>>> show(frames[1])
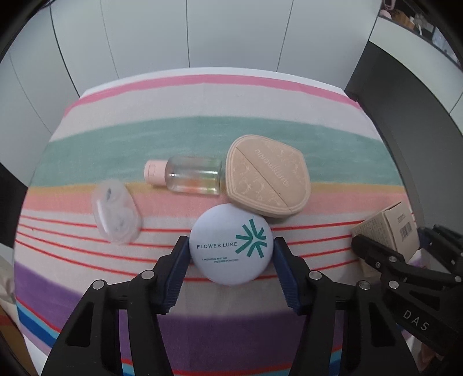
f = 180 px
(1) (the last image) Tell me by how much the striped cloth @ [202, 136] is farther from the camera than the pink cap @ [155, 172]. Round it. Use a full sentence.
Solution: The depth offset of the striped cloth @ [202, 136] relative to the pink cap @ [155, 172] is 0.05 metres.
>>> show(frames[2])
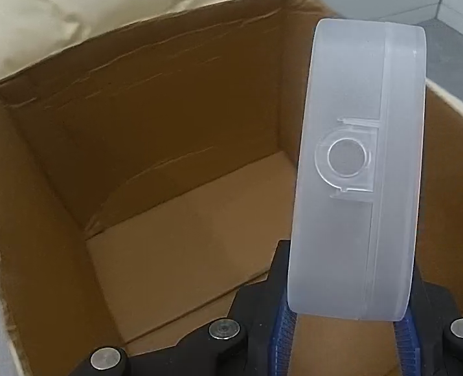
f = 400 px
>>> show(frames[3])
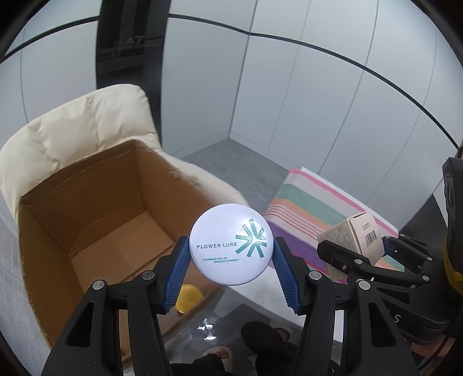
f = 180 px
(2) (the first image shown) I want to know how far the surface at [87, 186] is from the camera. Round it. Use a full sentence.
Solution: The range from the camera to the surface at [87, 186] is 0.14 metres.
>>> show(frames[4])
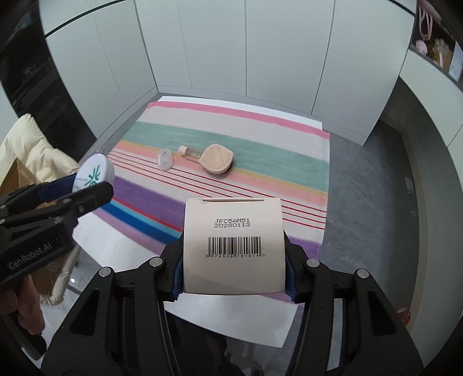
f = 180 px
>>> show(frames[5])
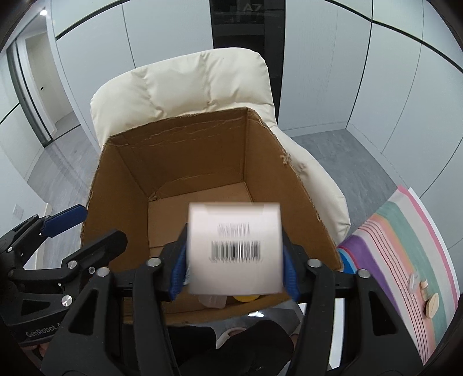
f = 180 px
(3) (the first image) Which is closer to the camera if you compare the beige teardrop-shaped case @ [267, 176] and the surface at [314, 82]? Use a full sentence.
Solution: In the depth comparison of the beige teardrop-shaped case @ [267, 176] and the surface at [314, 82], the closer one is the beige teardrop-shaped case @ [267, 176].
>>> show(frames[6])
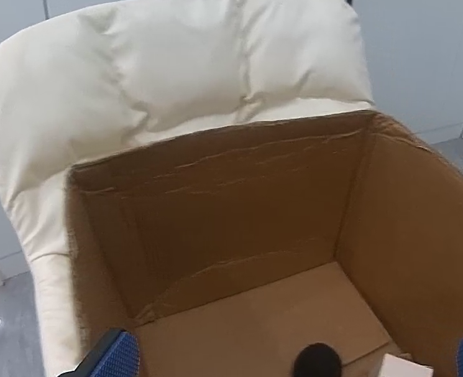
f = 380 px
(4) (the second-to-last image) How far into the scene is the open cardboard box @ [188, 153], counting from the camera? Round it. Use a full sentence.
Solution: The range from the camera to the open cardboard box @ [188, 153] is 0.36 metres.
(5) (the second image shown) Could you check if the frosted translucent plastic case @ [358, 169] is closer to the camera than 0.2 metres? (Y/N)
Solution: Y
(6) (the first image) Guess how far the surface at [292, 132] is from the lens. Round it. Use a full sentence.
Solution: The surface at [292, 132] sits 0.19 metres from the camera.
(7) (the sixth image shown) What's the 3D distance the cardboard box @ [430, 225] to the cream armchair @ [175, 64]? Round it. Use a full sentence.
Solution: The straight-line distance between the cardboard box @ [430, 225] and the cream armchair @ [175, 64] is 0.34 metres.
